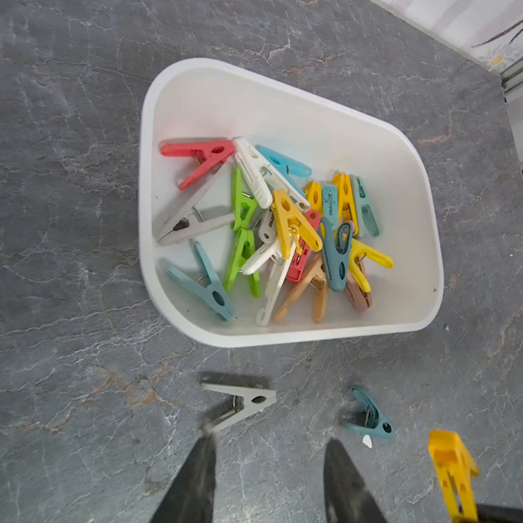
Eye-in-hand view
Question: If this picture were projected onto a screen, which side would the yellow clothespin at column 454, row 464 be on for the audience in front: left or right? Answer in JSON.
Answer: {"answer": "right"}

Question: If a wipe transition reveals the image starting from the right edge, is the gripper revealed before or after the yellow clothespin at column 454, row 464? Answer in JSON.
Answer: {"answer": "after"}

